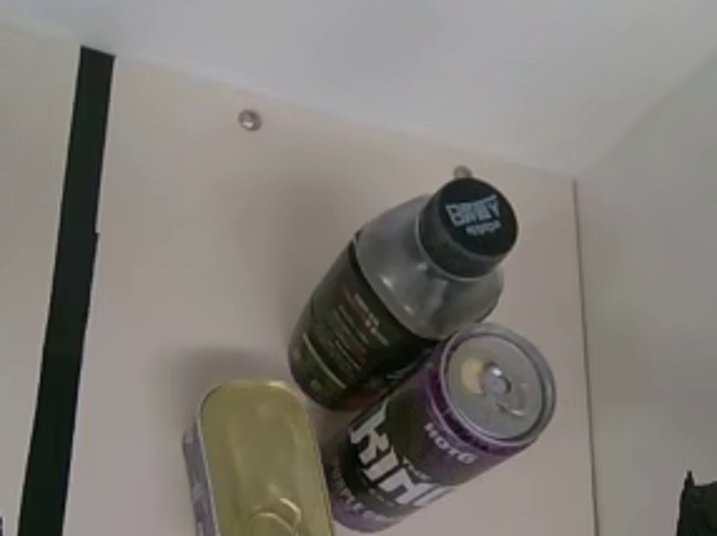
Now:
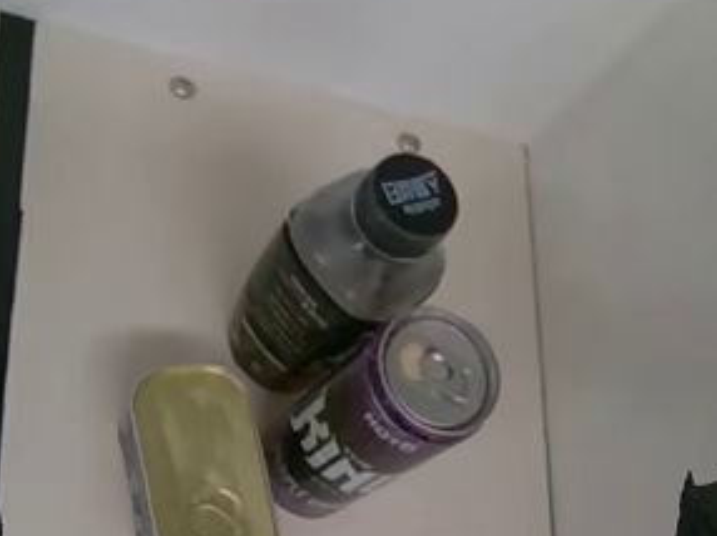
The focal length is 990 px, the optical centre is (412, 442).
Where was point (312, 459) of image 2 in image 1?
[370, 471]
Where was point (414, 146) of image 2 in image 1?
[471, 175]
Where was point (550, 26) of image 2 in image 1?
[603, 63]
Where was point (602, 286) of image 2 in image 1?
[652, 314]
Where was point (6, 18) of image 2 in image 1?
[87, 53]
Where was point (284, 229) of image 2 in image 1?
[349, 249]
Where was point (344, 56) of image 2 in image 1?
[404, 91]
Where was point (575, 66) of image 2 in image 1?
[626, 102]
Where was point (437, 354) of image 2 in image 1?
[496, 368]
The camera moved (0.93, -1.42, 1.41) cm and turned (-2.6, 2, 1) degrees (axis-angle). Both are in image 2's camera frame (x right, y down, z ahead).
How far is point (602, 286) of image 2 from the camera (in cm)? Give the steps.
In image 1: (652, 314)
Lens distortion: small
Without the rotation = (652, 314) rotated by (2.6, -2, -1) degrees = (615, 265)
Shift in y = 265 - 286 = -21 px
Pixels from centre = 265 - 442 = -177 px
Depth = (focal length · move down - pixels from centre · move ahead) / shift = (990 · (-1.42) - (-177) · 1.41) / (-21) = (-1405.8 - (-249.57)) / (-21) = -1156.23 / (-21) = 55.1 cm
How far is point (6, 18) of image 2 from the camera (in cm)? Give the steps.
In image 1: (87, 53)
Lens distortion: small
Without the rotation = (87, 53) rotated by (2.6, -2, -1) degrees = (34, 1)
Shift in x = 34 - 6 = 28 px
Pixels from centre = 34 - 412 = -378 px
Depth = (focal length · move right - pixels from centre · move ahead) / shift = (990 · 0.93 - (-378) · 1.41) / 28 = (920.7 - (-532.98)) / 28 = 1453.68 / 28 = 51.9 cm
